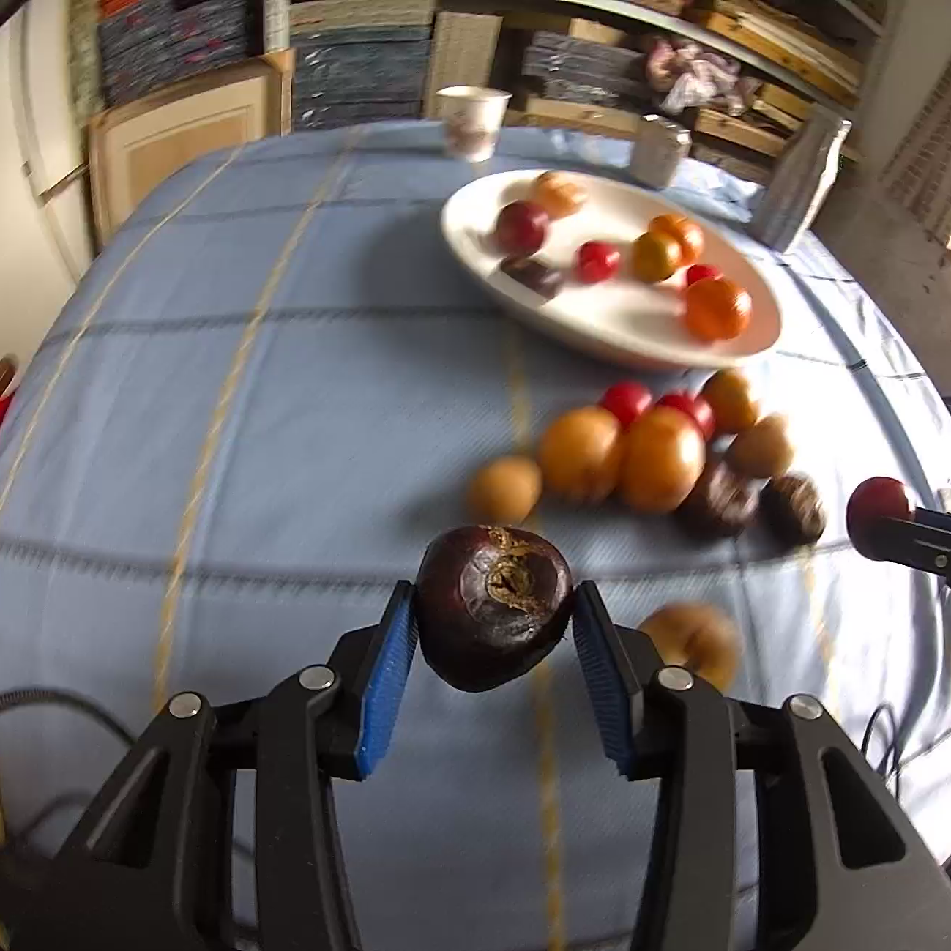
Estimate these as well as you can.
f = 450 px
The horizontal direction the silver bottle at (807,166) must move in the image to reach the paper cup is left.
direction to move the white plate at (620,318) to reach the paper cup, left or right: left
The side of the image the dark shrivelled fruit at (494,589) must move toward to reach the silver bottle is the right.
